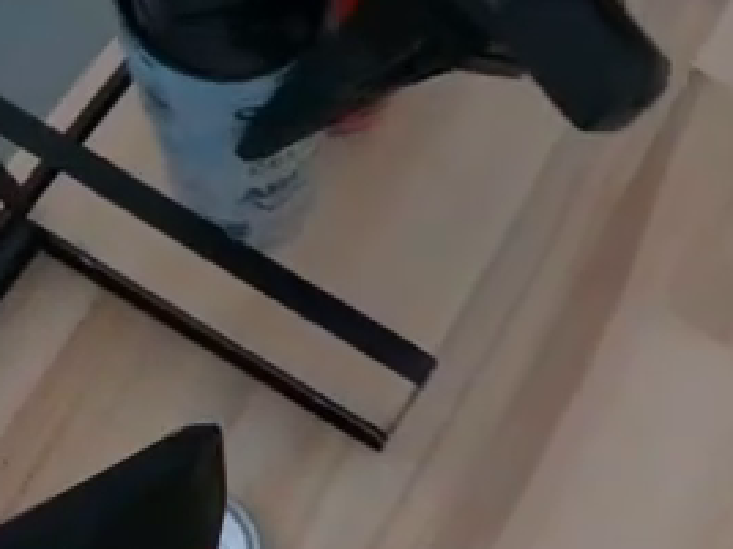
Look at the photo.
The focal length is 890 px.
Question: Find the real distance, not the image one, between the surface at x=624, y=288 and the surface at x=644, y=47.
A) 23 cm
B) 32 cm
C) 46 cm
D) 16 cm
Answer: B) 32 cm

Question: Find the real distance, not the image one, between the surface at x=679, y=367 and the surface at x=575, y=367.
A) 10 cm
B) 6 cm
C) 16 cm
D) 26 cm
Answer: B) 6 cm

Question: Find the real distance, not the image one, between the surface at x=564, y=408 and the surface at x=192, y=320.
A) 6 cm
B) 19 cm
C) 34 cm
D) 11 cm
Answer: B) 19 cm

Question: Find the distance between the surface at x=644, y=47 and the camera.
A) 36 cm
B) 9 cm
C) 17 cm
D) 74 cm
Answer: C) 17 cm

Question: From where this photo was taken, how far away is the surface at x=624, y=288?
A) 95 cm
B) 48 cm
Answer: B) 48 cm

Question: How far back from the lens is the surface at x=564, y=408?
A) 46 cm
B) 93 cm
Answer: A) 46 cm

